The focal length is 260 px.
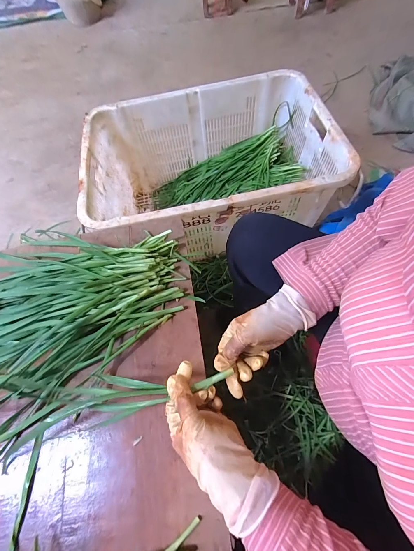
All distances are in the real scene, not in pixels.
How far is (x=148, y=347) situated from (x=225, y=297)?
1.359 ft

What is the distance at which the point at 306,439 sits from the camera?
2.047 feet

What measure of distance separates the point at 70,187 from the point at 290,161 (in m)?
0.918

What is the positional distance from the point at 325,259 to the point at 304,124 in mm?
609

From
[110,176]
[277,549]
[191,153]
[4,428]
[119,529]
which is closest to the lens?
[277,549]

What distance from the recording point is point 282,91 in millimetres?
788

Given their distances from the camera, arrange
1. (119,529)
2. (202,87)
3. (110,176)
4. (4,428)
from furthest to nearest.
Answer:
(110,176) > (202,87) > (4,428) > (119,529)

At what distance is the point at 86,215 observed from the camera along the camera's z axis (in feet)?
1.921

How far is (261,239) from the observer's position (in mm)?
481

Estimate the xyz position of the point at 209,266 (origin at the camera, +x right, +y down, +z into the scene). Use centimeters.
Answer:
(0.6, -3.6, 84.0)

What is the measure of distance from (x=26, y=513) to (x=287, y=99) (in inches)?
44.38

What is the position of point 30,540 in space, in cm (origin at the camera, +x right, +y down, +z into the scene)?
(-24.7, 36.8, 37.9)

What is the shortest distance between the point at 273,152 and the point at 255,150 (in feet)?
0.200

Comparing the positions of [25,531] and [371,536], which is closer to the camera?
[25,531]

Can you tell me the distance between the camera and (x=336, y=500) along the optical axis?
0.610 metres

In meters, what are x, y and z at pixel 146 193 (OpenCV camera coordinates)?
(-0.257, -0.353, 1.073)

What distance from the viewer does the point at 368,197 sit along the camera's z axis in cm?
83.8

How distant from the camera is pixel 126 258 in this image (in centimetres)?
48.7

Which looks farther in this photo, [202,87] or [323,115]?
[202,87]

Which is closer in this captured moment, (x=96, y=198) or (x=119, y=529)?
(x=119, y=529)

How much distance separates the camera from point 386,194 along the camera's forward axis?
319mm

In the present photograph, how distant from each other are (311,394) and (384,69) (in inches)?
59.70

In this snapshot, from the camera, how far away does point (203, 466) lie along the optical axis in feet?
0.930
